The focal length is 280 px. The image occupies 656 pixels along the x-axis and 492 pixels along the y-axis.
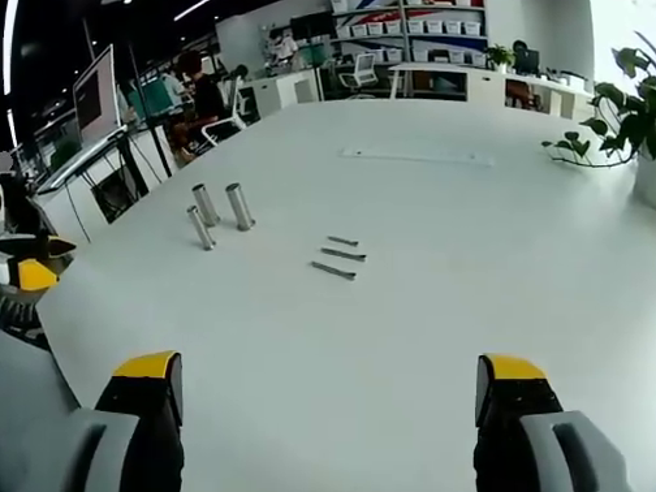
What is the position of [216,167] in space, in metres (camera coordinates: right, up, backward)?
(-0.263, 0.186, -0.596)

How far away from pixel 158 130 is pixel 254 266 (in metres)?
2.084

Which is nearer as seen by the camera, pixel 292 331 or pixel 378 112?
pixel 292 331

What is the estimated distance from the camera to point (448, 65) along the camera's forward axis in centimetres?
266.7

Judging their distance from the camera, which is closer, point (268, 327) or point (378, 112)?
point (268, 327)

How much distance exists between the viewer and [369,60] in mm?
3836

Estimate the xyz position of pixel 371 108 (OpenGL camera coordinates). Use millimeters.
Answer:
(148, 450, -819)

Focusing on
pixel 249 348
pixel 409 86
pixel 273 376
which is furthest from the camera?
pixel 409 86

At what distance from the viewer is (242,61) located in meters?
4.808

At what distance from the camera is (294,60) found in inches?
146.96

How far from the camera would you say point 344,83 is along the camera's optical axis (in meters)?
4.010

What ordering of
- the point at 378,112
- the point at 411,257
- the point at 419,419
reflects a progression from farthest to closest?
the point at 378,112 > the point at 411,257 > the point at 419,419

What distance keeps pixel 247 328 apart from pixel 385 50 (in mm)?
5373

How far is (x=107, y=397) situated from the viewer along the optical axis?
76 mm

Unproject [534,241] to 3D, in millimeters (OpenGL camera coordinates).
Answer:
(247, 3, -261)

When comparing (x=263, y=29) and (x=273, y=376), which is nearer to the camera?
(x=273, y=376)

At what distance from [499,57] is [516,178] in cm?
292.6

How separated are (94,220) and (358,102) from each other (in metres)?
1.864

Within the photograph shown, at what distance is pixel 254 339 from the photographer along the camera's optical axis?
9.02 inches

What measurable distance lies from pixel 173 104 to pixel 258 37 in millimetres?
4595

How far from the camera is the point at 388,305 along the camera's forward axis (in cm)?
23.8

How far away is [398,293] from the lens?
0.247 m
